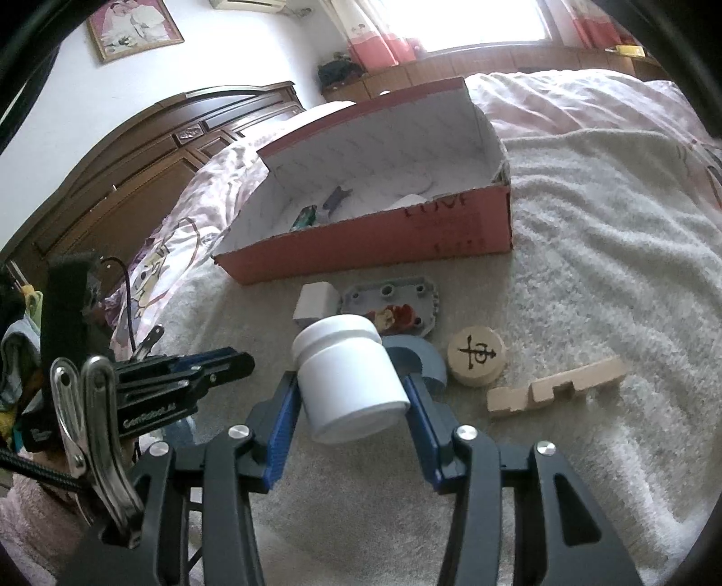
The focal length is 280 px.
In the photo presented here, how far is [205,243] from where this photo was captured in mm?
527

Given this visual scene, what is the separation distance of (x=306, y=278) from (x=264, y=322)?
0.178 feet

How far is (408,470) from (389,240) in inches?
5.55

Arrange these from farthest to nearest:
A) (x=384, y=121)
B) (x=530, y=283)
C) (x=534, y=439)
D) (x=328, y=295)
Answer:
1. (x=384, y=121)
2. (x=328, y=295)
3. (x=530, y=283)
4. (x=534, y=439)

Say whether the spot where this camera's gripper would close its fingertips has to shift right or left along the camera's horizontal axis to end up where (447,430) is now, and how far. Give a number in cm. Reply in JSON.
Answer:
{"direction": "right", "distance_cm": 3.0}

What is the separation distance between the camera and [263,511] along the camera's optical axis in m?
0.133

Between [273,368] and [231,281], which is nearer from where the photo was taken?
[273,368]

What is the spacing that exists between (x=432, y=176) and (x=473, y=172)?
0.140 feet

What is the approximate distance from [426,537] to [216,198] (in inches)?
28.66

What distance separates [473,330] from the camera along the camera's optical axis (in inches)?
5.23

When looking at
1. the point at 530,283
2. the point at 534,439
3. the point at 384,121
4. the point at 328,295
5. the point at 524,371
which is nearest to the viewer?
the point at 534,439

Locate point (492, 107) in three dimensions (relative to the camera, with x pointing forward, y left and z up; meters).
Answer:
(0.288, -0.214, 0.300)

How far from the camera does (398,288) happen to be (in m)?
0.182

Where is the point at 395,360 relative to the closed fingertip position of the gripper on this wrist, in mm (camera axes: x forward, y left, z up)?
(23, -25, 7)

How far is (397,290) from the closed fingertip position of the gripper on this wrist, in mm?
78

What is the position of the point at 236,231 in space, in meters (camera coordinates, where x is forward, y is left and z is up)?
(0.296, 0.131, 0.090)

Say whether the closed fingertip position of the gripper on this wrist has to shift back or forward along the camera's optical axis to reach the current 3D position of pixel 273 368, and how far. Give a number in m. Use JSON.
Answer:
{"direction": "forward", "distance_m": 0.071}

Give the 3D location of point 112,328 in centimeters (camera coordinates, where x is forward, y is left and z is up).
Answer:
(59.4, 70.1, -5.9)

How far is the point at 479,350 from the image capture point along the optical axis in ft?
0.413

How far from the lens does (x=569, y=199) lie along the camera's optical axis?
155 mm

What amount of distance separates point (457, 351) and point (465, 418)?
0.035m

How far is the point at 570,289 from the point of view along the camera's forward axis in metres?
0.125

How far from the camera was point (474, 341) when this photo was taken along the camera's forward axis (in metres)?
0.130

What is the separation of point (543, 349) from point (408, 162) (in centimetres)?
25.5

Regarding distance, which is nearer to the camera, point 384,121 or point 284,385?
point 284,385

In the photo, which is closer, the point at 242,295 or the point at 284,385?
the point at 284,385

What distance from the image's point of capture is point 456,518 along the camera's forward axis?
47mm
